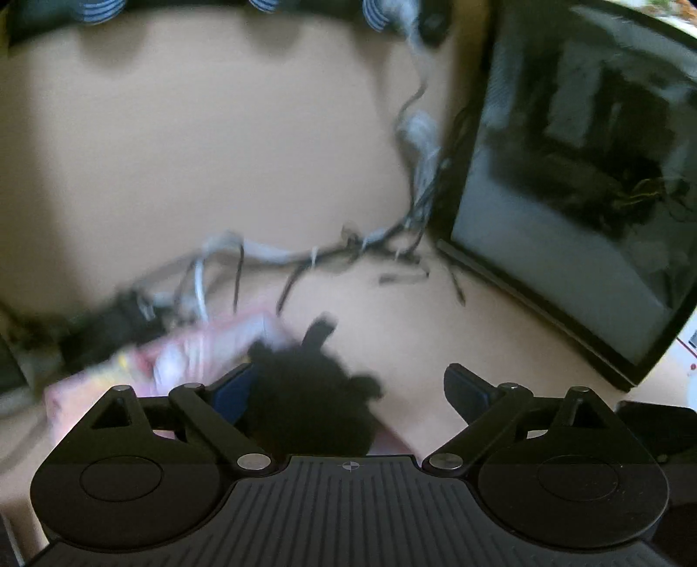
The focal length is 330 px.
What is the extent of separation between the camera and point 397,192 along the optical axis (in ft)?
1.55

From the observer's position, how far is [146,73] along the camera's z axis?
189 millimetres

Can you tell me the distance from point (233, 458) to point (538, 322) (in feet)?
1.39

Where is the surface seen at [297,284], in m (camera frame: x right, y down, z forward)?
(-0.061, 0.000, 0.388)

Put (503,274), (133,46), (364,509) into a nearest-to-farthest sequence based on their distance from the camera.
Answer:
(364,509), (133,46), (503,274)

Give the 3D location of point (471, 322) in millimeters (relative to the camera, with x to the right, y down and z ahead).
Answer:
(148, 45, 372)

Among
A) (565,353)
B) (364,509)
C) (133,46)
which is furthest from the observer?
(565,353)

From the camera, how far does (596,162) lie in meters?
0.27

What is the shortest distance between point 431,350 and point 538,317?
0.18 meters

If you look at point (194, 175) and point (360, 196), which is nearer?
point (194, 175)

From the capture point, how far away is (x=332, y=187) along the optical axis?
39.2cm

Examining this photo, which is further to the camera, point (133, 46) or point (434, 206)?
point (434, 206)

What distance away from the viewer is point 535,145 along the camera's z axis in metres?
0.33

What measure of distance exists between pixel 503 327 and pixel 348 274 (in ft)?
0.68

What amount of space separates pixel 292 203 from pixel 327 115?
10.9 centimetres

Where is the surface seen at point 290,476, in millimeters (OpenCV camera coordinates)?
(-12, 38, 56)

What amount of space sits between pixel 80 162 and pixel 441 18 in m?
0.45

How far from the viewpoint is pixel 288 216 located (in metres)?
0.37

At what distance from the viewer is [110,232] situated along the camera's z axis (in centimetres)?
24.1

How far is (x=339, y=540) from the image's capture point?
0.132 feet

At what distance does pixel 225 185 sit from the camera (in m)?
0.30

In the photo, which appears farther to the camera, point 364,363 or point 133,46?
point 364,363

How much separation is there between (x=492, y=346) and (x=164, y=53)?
1.444ft
